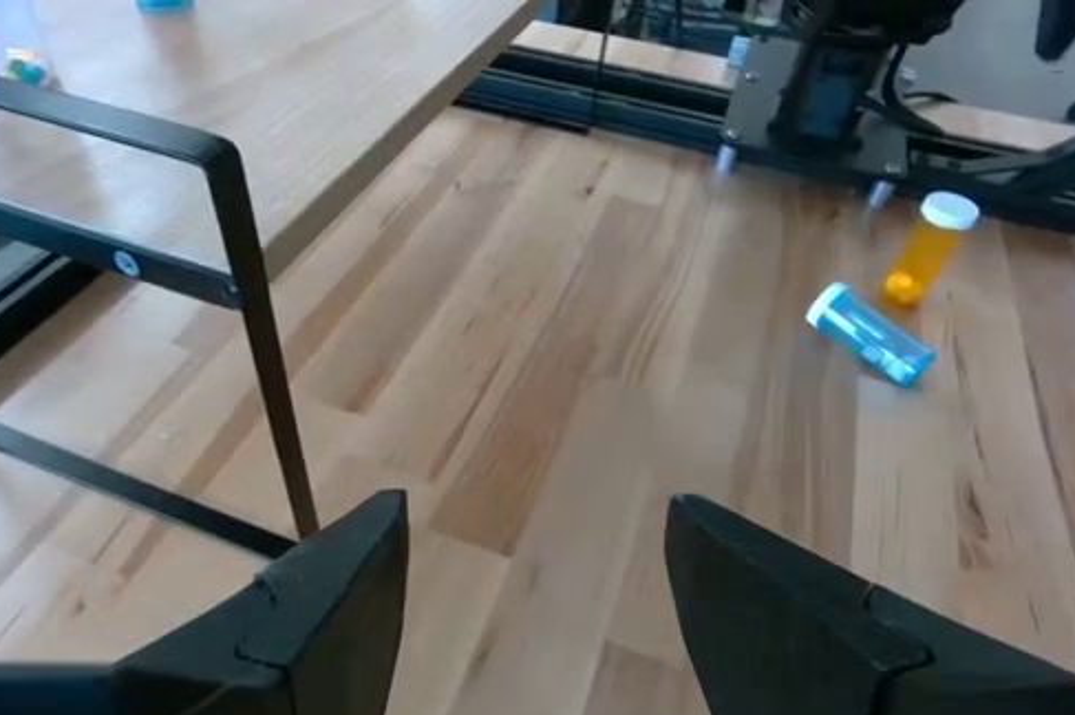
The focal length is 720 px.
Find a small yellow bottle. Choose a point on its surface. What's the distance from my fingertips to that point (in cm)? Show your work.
Where the fingertips would meet: at (552, 528), depth ≈ 11.0 cm
Small yellow bottle: at (950, 210), depth ≈ 37.4 cm
Ahead = object depth - fingertip depth = 37.4 - 11.0 = 26.4 cm
Right of the fingertips ≈ 23.5 cm
Down from the fingertips ≈ -12.1 cm
Distance = sqrt(ahead^2 + right^2 + down^2) = sqrt(26.4^2 + 23.5^2 + (-12.1)^2) = 37.4 cm
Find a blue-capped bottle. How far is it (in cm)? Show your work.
Position in the image: (842, 316)
Edge pixels: (820, 297), (920, 373)
Apparent size = sqrt((920 - 820)^2 + (373 - 297)^2) = 126 px
Actual size ≈ 6.2 cm
Distance from the camera = focal length * actual size / apparent size = 720 * 6.2 / 126 = 35.4 cm
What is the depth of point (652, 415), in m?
0.35
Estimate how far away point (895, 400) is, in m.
0.36
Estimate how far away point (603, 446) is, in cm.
33.3
